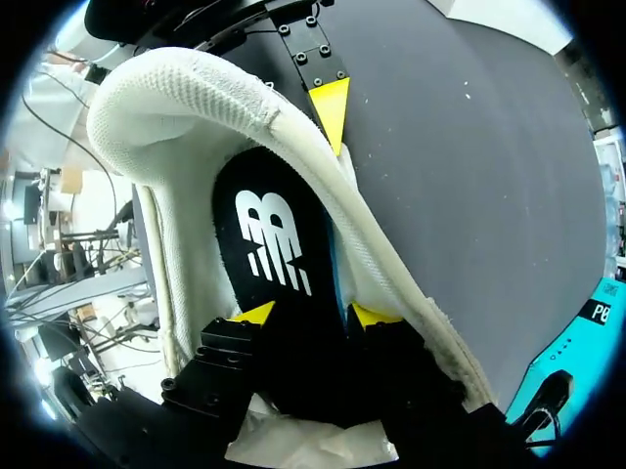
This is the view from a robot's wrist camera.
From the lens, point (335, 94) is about 3.1 inches away.
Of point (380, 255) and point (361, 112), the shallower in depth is point (380, 255).
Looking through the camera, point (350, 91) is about 4.8 inches away.
